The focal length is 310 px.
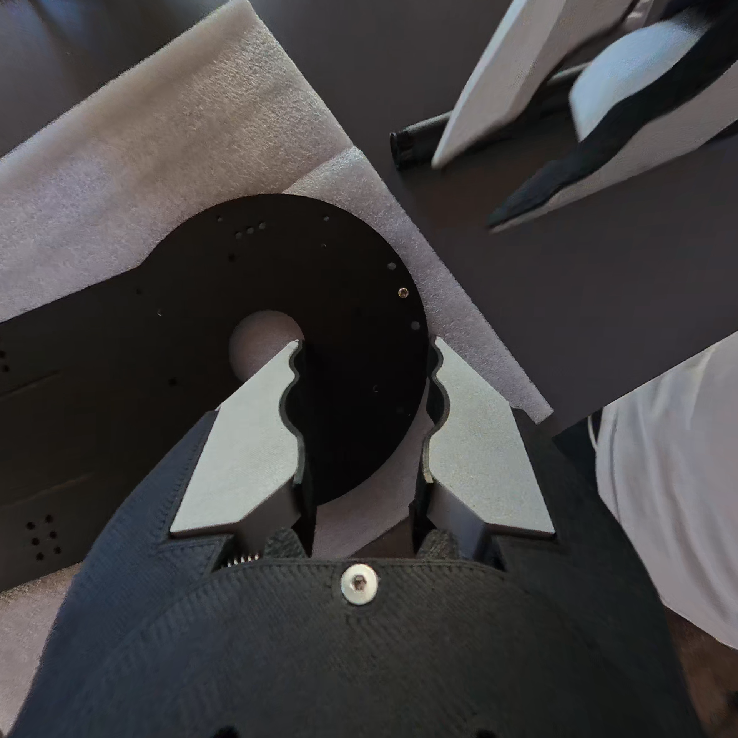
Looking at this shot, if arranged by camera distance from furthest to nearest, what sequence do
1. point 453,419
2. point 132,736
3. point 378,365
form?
1. point 378,365
2. point 453,419
3. point 132,736

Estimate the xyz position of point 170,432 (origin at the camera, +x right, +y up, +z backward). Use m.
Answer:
(-0.099, -0.031, -0.154)

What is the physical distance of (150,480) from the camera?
0.072 meters

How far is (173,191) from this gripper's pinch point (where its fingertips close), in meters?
0.133

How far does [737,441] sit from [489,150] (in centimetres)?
25.4

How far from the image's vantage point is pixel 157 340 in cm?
15.7

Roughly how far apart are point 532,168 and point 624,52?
0.052 meters

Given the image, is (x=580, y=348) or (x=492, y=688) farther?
(x=580, y=348)

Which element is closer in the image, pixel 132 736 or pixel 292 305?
pixel 132 736

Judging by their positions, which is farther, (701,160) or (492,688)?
(701,160)

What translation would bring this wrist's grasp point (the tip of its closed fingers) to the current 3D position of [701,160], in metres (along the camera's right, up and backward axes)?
(0.171, 0.092, -0.005)

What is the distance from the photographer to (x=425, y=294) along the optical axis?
0.159 meters

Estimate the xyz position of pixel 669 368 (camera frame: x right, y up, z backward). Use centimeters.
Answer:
(14.8, 0.0, -15.3)

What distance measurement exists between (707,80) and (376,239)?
0.373 feet

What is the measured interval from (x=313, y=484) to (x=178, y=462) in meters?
0.081

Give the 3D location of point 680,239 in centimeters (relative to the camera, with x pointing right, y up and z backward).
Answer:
(15.7, 6.5, -15.6)

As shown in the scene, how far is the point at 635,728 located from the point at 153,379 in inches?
7.42

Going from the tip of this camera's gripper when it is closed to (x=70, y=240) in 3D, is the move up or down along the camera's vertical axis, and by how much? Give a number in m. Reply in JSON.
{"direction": "up", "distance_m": 0.055}

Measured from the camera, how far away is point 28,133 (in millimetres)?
177

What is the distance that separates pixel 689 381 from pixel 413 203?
10.67 inches

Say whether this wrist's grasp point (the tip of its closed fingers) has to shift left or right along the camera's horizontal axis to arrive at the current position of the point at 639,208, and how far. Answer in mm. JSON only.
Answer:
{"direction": "right", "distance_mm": 139}

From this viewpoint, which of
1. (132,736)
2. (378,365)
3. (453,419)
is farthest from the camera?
(378,365)

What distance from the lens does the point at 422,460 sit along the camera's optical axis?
0.251ft

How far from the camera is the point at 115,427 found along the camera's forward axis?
15.6 centimetres

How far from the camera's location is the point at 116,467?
0.507 ft

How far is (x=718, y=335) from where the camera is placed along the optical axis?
15.3cm

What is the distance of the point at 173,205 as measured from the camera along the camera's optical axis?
0.166 metres
